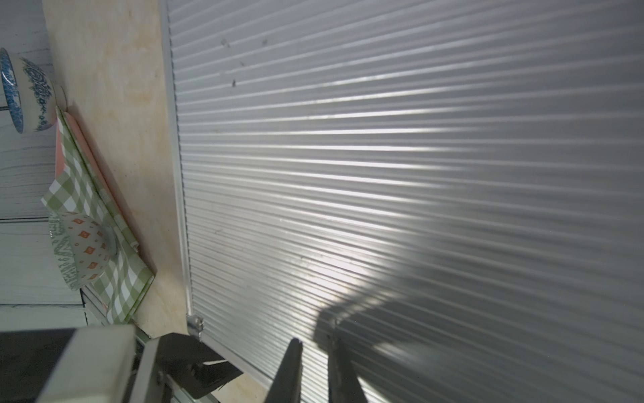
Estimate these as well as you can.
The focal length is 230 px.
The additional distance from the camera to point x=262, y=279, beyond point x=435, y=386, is 3.8 cm.
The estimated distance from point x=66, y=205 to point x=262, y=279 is 44.2 cm.
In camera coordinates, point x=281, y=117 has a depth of 8.8 cm.
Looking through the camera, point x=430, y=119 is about 6.2 cm away.
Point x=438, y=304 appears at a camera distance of 6.8 cm.
